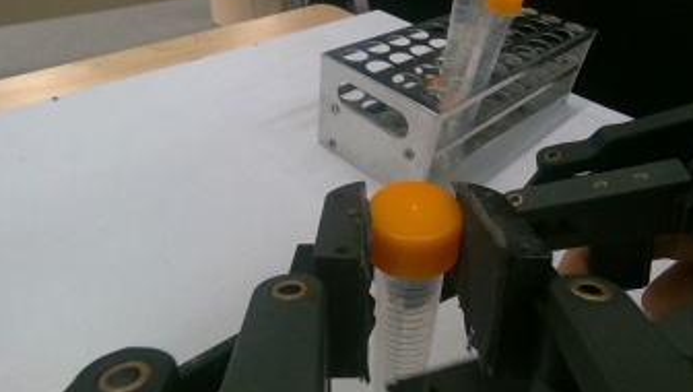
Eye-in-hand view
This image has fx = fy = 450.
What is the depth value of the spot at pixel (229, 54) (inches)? about 18.5 inches
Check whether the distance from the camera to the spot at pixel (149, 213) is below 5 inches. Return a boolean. false
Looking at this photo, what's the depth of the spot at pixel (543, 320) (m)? about 0.070 meters
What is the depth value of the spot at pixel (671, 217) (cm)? about 12.3 centimeters
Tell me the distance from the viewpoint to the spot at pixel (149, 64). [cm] about 47.8 centimeters
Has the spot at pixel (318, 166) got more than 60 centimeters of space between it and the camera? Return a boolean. false
